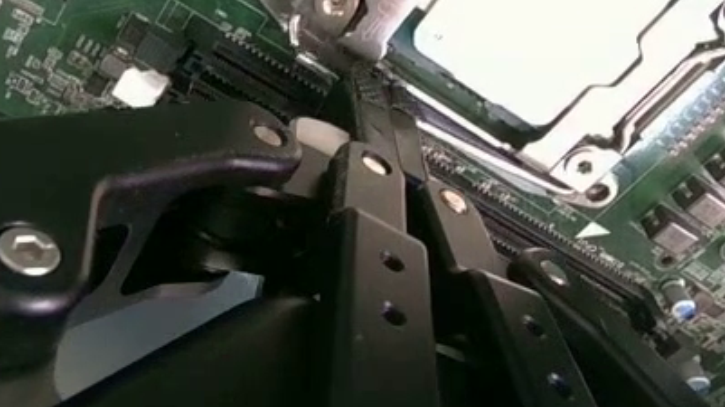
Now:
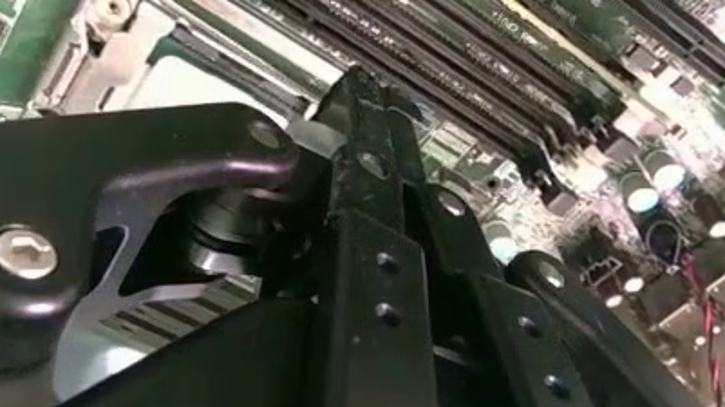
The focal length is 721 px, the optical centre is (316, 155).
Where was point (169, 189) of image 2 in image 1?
on the gripper
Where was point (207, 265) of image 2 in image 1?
moved
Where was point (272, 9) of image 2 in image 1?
out of view
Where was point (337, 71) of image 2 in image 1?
out of view
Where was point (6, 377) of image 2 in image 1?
on the gripper
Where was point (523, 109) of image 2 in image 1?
out of view
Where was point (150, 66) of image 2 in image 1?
out of view
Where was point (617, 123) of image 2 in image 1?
out of view
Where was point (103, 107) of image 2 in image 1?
out of view
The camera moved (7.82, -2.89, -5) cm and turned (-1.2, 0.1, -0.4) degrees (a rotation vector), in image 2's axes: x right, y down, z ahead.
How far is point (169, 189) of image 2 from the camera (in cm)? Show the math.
In image 1: it moves with the camera, so can't triangulate
Estimated depth ≈ 9.3 cm
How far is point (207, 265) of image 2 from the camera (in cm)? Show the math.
In image 1: it moved, so can't triangulate
Estimated depth ≈ 10.7 cm
